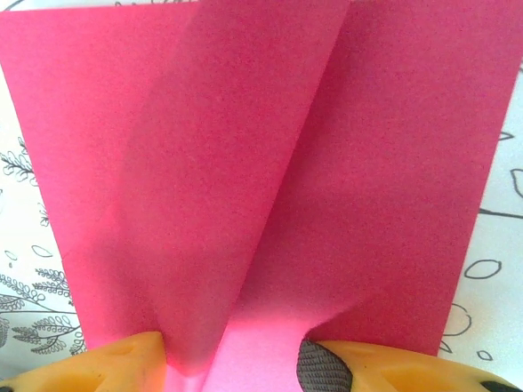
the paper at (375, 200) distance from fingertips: 5.2 cm
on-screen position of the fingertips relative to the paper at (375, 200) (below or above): below
